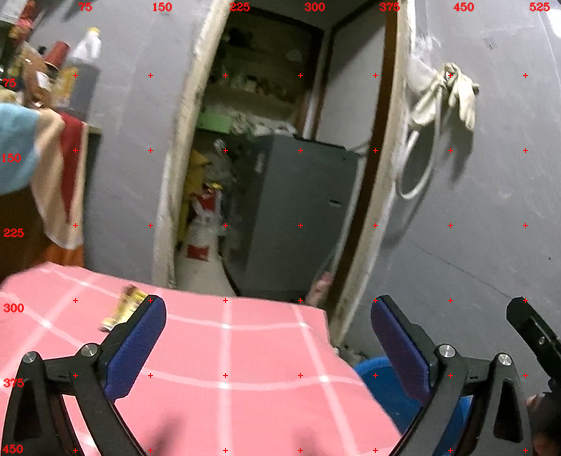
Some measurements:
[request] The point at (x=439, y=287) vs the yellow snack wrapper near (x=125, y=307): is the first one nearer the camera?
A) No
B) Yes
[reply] A)
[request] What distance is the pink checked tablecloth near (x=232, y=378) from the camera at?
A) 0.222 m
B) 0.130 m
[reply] A)
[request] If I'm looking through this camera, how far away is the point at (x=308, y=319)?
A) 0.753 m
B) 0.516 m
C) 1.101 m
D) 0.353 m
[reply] D)
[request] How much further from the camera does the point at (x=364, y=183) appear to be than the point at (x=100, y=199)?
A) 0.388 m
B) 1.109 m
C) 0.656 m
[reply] A)
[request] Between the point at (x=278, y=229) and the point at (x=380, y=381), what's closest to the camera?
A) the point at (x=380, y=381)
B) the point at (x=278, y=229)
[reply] A)
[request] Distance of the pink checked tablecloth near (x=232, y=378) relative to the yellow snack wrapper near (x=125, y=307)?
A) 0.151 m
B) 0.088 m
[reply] A)
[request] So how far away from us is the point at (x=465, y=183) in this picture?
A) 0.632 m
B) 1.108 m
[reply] A)
